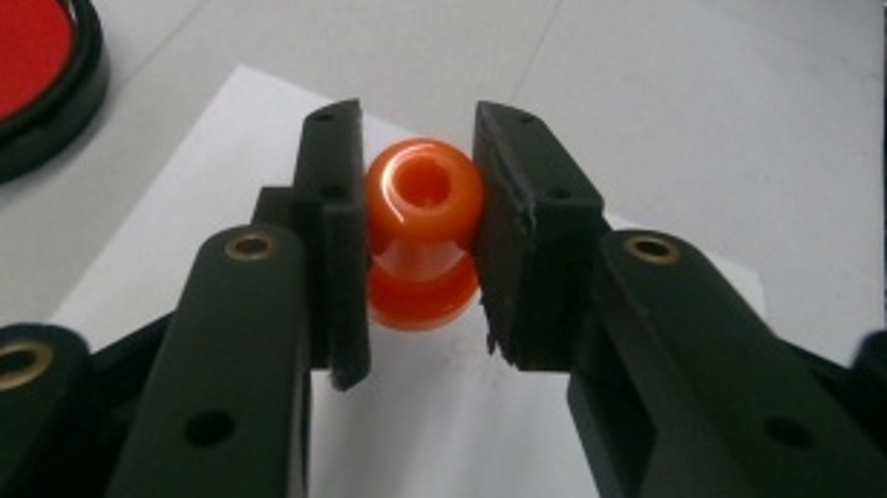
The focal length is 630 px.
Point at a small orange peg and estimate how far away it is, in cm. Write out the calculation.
Location: (421, 179)
Opposite edges: (424, 139), (424, 329)
Apparent span = 329 - 139 = 190 px
Physical span: about 3.3 cm
Distance from the camera = focal length * physical span / apparent span = 630 * 3.3 / 190 = 10.9 cm
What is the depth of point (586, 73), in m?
0.187
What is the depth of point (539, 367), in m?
0.089
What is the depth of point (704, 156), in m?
0.177
